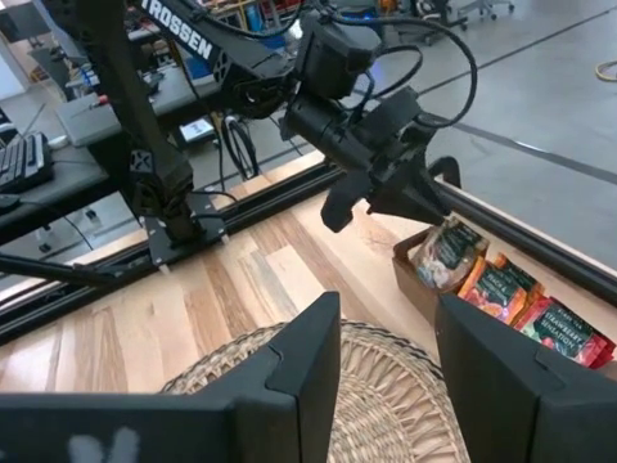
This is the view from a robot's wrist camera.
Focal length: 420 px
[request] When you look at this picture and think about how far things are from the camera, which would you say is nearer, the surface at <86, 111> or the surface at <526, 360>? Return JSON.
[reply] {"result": "surface at <526, 360>"}
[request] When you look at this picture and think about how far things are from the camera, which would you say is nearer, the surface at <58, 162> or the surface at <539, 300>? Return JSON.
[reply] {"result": "surface at <539, 300>"}
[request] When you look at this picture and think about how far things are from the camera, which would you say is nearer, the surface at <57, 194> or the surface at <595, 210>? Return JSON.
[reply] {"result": "surface at <57, 194>"}
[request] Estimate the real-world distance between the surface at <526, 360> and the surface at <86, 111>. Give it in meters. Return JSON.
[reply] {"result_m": 1.305}
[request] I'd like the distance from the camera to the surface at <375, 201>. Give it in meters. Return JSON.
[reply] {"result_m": 0.438}
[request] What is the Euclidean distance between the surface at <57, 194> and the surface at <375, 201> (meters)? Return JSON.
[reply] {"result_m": 0.787}
